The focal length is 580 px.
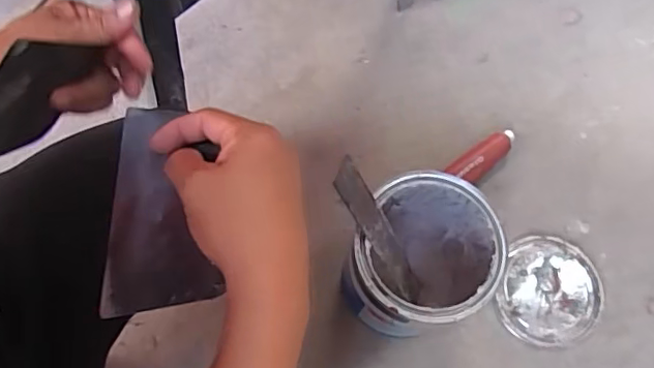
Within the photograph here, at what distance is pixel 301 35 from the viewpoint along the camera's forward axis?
0.921m

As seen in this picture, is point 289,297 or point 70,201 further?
point 70,201

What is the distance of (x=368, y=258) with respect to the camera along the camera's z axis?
626 millimetres

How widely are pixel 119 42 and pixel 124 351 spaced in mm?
493

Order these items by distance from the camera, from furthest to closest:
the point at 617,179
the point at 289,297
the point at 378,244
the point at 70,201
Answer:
the point at 617,179, the point at 378,244, the point at 70,201, the point at 289,297

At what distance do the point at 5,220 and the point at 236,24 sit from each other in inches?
20.42

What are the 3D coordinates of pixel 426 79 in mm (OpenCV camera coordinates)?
(157, -165, 920)

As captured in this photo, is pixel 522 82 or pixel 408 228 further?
pixel 522 82

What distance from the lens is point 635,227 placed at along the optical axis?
856mm

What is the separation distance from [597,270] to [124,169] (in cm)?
69.4

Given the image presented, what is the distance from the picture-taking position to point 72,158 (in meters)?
0.570

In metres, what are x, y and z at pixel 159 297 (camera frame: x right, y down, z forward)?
(-0.104, 0.071, 0.365)

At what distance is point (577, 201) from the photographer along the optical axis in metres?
0.867

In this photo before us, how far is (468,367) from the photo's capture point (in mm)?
775

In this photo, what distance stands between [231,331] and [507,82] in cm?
75.3

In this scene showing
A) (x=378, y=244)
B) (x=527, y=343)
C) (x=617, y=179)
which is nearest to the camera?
(x=378, y=244)

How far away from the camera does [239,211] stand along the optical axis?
312mm

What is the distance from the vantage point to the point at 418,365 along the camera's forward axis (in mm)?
778

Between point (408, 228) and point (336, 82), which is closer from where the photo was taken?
point (408, 228)

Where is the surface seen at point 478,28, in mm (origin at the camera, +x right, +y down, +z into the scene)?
(248, -254, 955)

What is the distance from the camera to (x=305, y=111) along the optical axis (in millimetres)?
887

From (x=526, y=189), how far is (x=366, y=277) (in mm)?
368

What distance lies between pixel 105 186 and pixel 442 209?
407 mm
